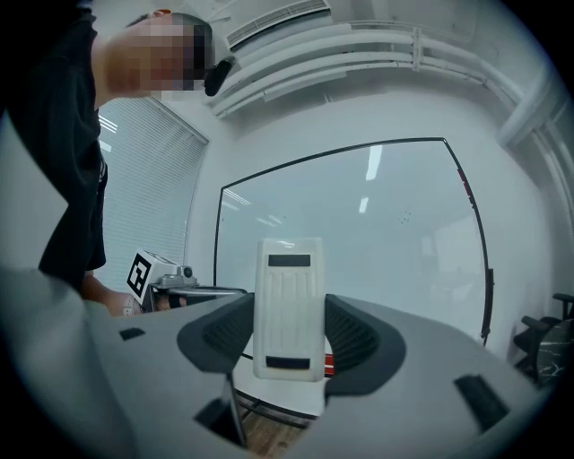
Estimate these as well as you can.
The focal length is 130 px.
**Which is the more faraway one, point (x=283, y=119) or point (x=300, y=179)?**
point (x=283, y=119)

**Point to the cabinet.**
no cabinet in view

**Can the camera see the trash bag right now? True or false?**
false

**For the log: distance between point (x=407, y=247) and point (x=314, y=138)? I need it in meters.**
about 1.048 metres

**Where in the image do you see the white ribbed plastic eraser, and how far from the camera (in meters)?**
(x=288, y=295), 0.091 metres

